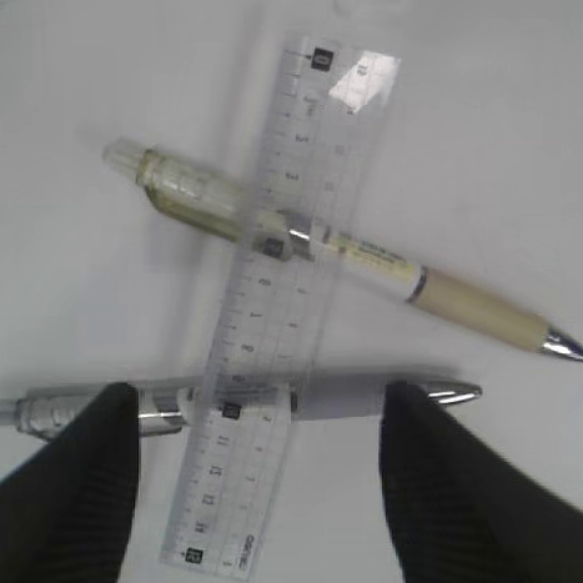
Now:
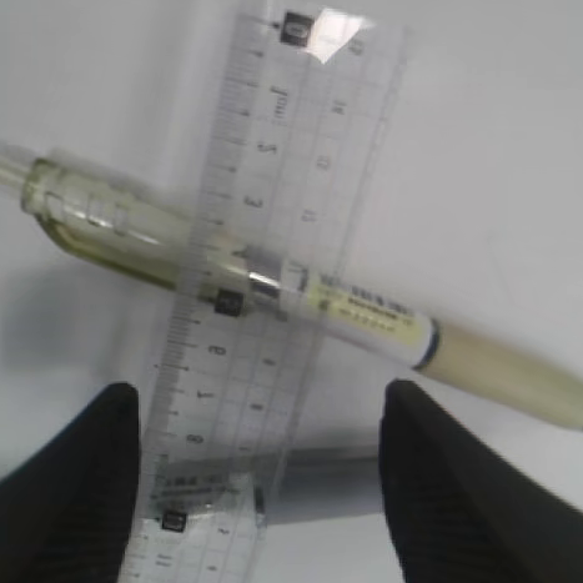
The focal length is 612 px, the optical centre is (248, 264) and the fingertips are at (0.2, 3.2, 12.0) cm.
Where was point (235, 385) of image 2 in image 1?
[277, 308]
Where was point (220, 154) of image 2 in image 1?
[270, 142]
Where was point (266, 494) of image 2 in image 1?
[299, 395]
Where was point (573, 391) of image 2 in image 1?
[531, 322]
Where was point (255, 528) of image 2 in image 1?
[290, 419]
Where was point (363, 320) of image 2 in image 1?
[370, 262]
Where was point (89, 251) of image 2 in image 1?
[179, 213]
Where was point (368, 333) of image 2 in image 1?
[373, 272]
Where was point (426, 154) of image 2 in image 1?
[414, 145]
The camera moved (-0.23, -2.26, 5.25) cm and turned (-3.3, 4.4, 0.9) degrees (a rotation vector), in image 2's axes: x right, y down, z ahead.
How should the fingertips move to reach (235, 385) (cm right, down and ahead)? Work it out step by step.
Same point in image 1: (277, 308)
Lens distortion: small
With the camera's turn undone = (277, 308) rotated by (3.3, -4.4, -0.9) degrees = (230, 273)
Shift in y = 273 − 385 = -112 px
Pixels from centre = 273 − 264 = 9 px
Depth = (focal length × move down − pixels from centre × move ahead) ÷ shift = (612 × (-2.26) − 9 × 5.25) ÷ (-112) = (-1383.12 − 47.25) ÷ (-112) = -1430.37 ÷ (-112) = 12.8 cm
Right of the camera = (x − centre x) × depth ÷ focal length = (235 − 248) × 12.8 ÷ 612 = -0.3 cm
Down from the camera = (y − centre y) × depth ÷ focal length = (385 − 264) × 12.8 ÷ 612 = 2.5 cm
From the fingertips = (right, down, depth) − fingertips = (-0.3, 2.5, 12.8) − (0.2, 3.2, 12.0) = (-0.5, -0.7, 0.8) cm
Between the fingers? maybe
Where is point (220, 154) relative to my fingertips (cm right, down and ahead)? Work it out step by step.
Same point in image 1: (270, 142)
Lens distortion: small
With the camera's turn undone = (270, 142) rotated by (3.3, -4.4, -0.9) degrees = (221, 105)
Shift in y = 105 − 154 = -49 px
Pixels from centre = 105 − 264 = -159 px
Depth = (focal length × move down − pixels from centre × move ahead) ÷ shift = (612 × (-2.26) − (-159) × 5.25) ÷ (-49) = (-1383.12 − (-834.75)) ÷ (-49) = -548.37 ÷ (-49) = 11.2 cm
Right of the camera = (x − centre x) × depth ÷ focal length = (220 − 248) × 11.2 ÷ 612 = -0.5 cm
Down from the camera = (y − centre y) × depth ÷ focal length = (154 − 264) × 11.2 ÷ 612 = -2.0 cm
From the fingertips = (right, down, depth) − fingertips = (-0.5, -2.0, 11.2) − (0.2, 3.2, 12.0) = (-0.7, -5.2, -0.8) cm
Between the fingers? no
